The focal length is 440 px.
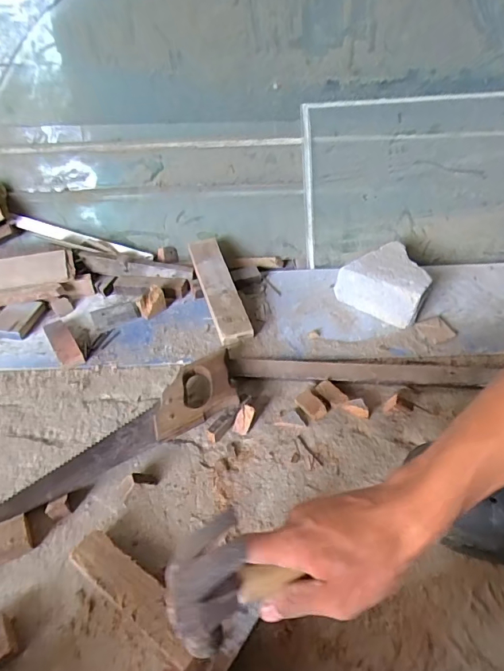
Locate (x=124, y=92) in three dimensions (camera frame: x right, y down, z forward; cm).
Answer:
(-22.9, -43.7, 79.6)

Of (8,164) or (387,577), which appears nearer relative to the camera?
(387,577)

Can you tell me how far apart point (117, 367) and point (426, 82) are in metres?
0.74

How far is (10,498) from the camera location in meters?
0.51

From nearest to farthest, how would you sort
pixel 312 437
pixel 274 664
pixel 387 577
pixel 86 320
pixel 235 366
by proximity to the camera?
pixel 387 577
pixel 274 664
pixel 312 437
pixel 235 366
pixel 86 320

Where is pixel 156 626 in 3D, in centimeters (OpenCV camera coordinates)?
(-8.7, 26.6, 40.5)

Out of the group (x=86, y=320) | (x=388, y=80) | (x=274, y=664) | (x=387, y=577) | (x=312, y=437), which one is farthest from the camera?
(x=388, y=80)

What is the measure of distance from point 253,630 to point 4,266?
0.66 meters

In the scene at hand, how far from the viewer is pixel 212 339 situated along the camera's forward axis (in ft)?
2.29

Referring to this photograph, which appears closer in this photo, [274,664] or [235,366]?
[274,664]

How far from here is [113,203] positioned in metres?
0.82

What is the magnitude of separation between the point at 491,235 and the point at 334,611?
0.76 meters

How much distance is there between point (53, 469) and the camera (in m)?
0.55

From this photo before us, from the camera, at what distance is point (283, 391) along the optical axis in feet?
2.06

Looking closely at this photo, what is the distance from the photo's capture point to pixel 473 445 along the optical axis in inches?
11.34

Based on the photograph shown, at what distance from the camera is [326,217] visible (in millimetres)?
825

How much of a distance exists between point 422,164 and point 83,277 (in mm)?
645

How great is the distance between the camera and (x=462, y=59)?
0.79 meters

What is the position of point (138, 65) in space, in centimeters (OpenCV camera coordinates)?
(-20.0, -47.7, 78.1)

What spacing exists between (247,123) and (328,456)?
611 mm

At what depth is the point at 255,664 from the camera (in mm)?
377

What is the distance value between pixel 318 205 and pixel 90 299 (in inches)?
17.55

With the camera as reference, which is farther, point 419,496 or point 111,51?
point 111,51
